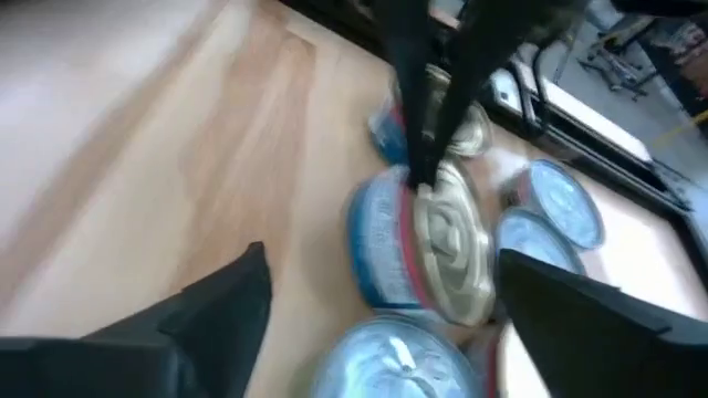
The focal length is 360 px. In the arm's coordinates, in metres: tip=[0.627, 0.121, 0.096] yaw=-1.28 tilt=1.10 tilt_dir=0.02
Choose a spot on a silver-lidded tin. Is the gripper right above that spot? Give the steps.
Silver-lidded tin: pixel (422, 250)
Spot straight below the gripper: (296, 342)
Gap right in the image ≈ 0.034 m
Gap up in the image ≈ 0.029 m
Image right, in the arm's axes = (cos(yaw), sin(yaw)) = (cos(-1.28), sin(-1.28)) = (0.287, -0.958)
Image up, in the arm's axes = (-sin(yaw), cos(yaw)) = (0.958, 0.287)
Move = gap right · image right + gap up · image up = 0.034 · (0.287, -0.958) + 0.029 · (0.958, 0.287) = (0.038, -0.024) m
New position = tip + move = (0.627, 0.121) + (0.038, -0.024) = (0.665, 0.097) m
Length of the move = √(0.038² + (-0.024)²) = 0.045 m
Lined up (within 0.02 m)? 0.045 ≥ 0.02, so no
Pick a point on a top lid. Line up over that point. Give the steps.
Top lid: pixel (454, 242)
Spot straight below the gripper: (296, 342)
Gap right in the image ≈ 0.064 m
Gap up in the image ≈ 0.047 m
Image right, in the arm's axes = (cos(yaw), sin(yaw)) = (cos(-1.28), sin(-1.28)) = (0.287, -0.958)
Image up, in the arm's axes = (-sin(yaw), cos(yaw)) = (0.958, 0.287)
Move = gap right · image right + gap up · image up = 0.064 · (0.287, -0.958) + 0.047 · (0.958, 0.287) = (0.063, -0.048) m
New position = tip + move = (0.627, 0.121) + (0.063, -0.048) = (0.690, 0.073) m
Length of the move = √(0.063² + (-0.048)²) = 0.079 m
Lined up to begin with (within 0.02 m)? 0.079 ≥ 0.02, so no
